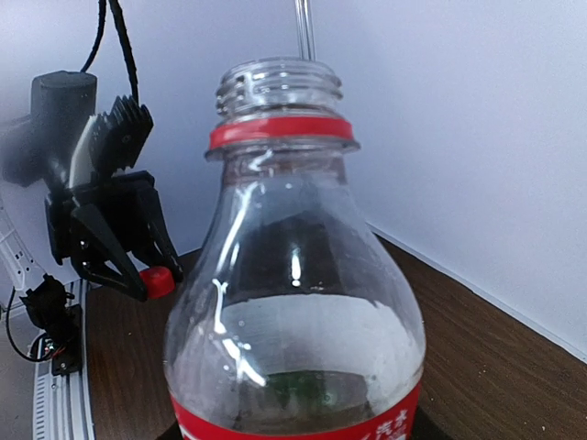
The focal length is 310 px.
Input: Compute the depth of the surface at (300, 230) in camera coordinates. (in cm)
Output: about 6.4 centimeters
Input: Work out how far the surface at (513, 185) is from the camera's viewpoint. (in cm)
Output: about 43.6 centimeters
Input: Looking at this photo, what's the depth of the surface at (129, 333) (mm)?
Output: about 517 millimeters
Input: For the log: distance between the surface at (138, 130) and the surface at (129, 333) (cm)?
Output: about 48.9 centimeters
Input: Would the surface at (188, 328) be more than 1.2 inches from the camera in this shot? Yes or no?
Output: yes
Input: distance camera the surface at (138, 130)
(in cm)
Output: about 18.4 centimeters
